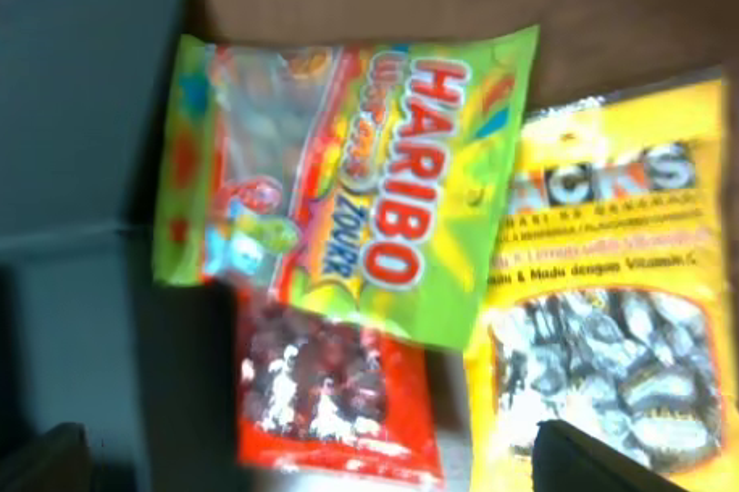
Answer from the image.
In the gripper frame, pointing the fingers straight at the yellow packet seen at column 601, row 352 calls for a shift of 11.9cm to the right and 4.6cm down.
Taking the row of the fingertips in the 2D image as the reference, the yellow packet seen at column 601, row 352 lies above it.
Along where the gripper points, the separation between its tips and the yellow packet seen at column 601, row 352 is 10.6cm.
